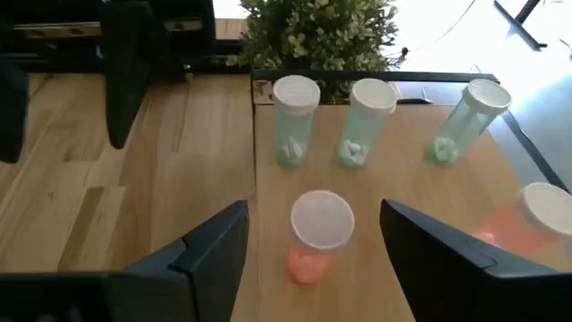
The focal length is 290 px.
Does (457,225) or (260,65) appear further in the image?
(260,65)

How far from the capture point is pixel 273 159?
0.210 metres

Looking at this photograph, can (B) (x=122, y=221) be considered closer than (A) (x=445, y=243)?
No

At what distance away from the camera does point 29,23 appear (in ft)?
0.551

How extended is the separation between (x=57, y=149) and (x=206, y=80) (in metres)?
0.229

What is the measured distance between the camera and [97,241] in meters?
0.311

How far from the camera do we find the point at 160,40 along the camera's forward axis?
18.1 centimetres

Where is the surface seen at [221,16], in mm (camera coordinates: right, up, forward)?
(-144, 298, 590)

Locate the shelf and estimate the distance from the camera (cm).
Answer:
(368,192), 19.7 cm

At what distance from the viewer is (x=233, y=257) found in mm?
83

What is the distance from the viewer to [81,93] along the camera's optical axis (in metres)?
0.444

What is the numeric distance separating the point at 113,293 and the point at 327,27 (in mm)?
291

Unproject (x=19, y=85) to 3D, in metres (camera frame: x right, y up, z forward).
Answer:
(-0.159, 0.045, 0.167)

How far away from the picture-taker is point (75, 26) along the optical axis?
17.9 cm

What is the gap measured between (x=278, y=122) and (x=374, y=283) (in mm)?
108

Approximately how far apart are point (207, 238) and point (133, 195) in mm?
324

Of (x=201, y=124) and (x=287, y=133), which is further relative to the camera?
(x=201, y=124)

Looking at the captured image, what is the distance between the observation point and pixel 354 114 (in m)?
0.172
